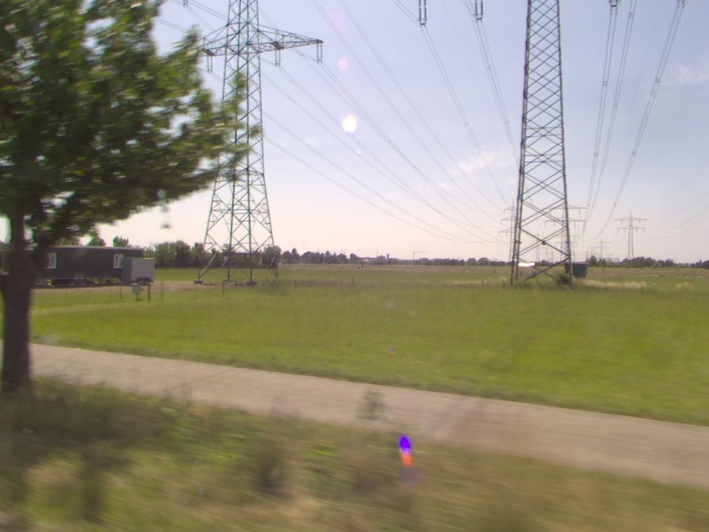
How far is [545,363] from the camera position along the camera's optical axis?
14458 millimetres

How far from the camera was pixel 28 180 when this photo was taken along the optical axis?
26.0 feet

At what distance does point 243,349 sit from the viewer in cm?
1673

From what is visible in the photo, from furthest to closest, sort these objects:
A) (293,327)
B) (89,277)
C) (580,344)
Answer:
1. (89,277)
2. (293,327)
3. (580,344)

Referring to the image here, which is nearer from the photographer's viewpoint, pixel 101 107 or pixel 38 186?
pixel 101 107

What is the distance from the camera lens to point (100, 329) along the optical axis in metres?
21.7

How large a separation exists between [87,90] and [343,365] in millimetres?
8253

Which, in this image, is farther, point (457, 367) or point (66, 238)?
point (457, 367)

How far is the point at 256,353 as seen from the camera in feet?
52.8

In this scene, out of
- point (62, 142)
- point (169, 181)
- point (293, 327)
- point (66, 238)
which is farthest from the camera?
point (293, 327)

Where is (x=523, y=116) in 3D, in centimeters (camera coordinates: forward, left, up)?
(5368, -1449, 1235)

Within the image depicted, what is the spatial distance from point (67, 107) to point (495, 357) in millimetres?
11224

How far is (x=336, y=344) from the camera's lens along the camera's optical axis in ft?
55.2

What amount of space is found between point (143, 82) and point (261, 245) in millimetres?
59423

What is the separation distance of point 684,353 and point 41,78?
1585 centimetres

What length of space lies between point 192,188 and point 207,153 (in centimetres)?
97

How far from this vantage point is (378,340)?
18.1m

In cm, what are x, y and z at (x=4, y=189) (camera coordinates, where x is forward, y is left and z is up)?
(642, 349, 73)

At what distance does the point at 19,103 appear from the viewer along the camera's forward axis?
6844 mm

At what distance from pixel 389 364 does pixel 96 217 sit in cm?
724

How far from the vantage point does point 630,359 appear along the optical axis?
15244 mm

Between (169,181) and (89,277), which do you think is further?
(89,277)

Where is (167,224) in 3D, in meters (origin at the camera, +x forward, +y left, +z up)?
(9.19, 2.68, 0.58)
